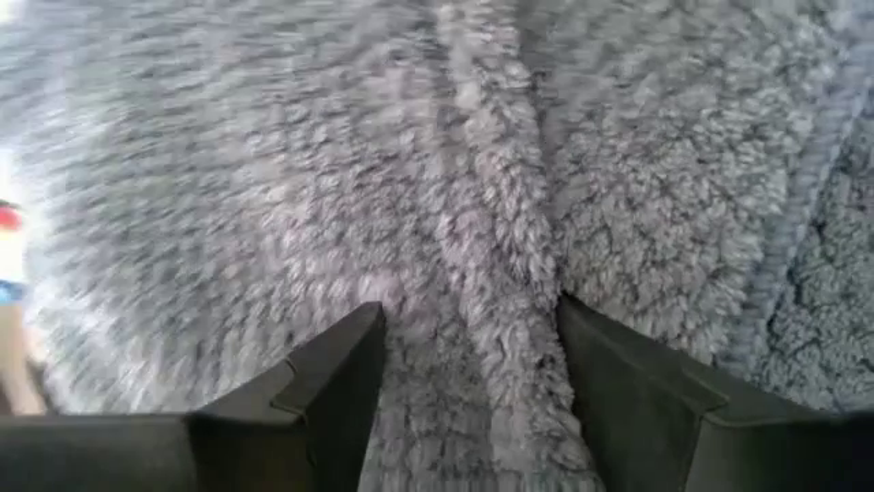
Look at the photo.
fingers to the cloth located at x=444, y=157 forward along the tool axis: 0.015 meters.
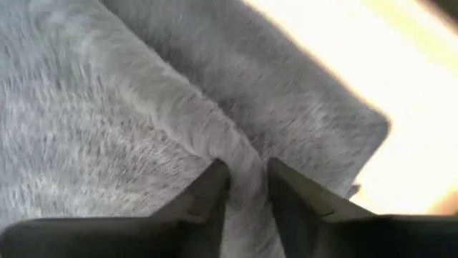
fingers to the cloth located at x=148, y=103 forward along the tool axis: 0.012 meters.
